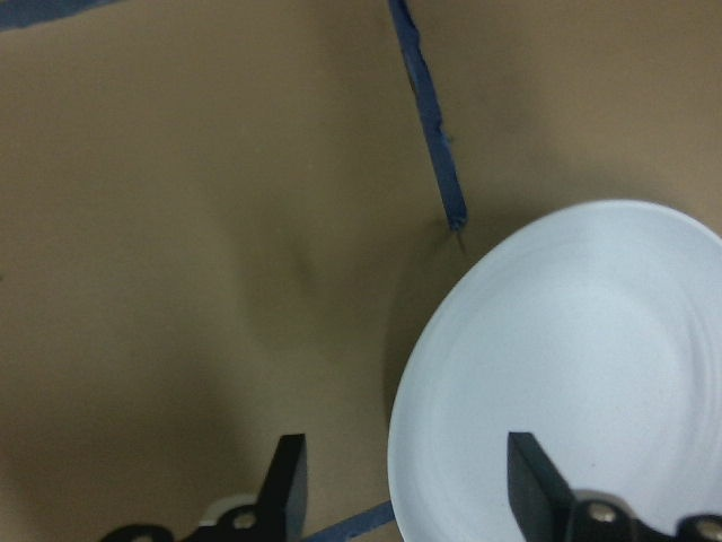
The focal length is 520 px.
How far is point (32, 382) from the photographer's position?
20.2 cm

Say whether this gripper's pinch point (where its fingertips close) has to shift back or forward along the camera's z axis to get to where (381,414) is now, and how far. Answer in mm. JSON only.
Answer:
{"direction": "forward", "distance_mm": 76}

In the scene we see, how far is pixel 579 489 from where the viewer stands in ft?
0.455

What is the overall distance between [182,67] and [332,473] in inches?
7.17

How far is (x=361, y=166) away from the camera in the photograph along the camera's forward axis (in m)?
0.223

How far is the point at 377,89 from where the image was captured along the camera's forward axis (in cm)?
22.2

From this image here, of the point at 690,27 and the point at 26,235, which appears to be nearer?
the point at 26,235

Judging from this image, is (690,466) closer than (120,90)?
No

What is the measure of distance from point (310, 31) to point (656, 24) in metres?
0.167

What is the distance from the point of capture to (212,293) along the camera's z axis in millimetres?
215

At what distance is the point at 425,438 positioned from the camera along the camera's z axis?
232 millimetres

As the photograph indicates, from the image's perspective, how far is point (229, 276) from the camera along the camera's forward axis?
215 millimetres

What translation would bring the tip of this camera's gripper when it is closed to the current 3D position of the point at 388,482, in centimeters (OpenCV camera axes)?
(-0.1, 4.0, 8.1)

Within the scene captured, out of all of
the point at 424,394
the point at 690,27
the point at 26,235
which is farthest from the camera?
the point at 690,27

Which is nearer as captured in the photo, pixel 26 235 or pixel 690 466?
pixel 26 235

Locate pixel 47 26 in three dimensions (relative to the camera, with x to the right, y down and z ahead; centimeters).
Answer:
(-11.7, -9.0, 19.1)

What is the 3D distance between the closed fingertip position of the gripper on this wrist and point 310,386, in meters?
0.077

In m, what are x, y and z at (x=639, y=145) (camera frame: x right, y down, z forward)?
(0.133, -0.061, 0.254)

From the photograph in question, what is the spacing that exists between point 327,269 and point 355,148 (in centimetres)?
5.3

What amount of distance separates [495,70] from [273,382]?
0.169 metres

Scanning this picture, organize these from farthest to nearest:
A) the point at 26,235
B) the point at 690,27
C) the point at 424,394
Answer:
the point at 690,27 → the point at 424,394 → the point at 26,235

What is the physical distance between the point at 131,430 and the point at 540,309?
0.611 ft

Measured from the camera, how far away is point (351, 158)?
222mm

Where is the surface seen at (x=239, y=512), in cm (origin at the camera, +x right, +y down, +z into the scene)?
(-2.9, 5.5, 11.9)

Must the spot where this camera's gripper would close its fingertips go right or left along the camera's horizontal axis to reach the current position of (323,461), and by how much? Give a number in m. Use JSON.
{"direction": "left", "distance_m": 0.031}

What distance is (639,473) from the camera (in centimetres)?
26.6

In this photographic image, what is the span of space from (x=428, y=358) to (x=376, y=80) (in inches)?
4.74
